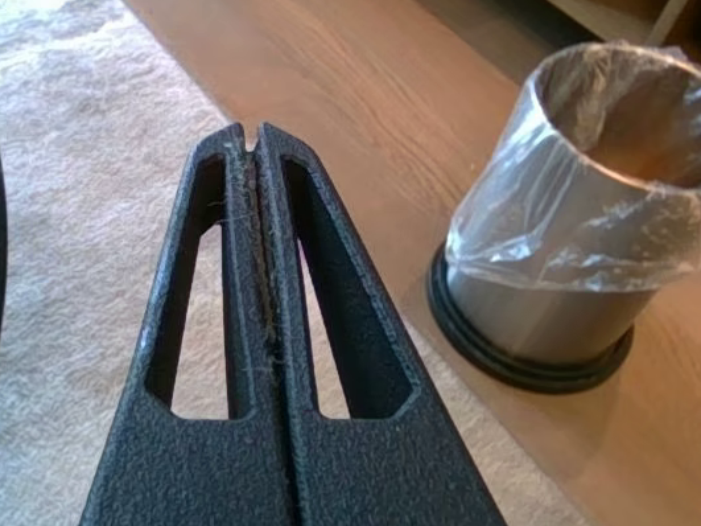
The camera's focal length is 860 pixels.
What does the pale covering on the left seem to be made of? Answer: Soft, fuzzy fabric
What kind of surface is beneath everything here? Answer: It is a brown wood-look floor, partly covered by a pale rug.
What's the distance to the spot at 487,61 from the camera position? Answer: 1349 mm
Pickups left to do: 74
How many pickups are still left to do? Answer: 74 pickups
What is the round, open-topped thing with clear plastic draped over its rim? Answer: It is a small trash can with a clear plastic liner.
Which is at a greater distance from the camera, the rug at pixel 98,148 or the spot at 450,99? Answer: The spot at 450,99
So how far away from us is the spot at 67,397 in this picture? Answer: 852 mm
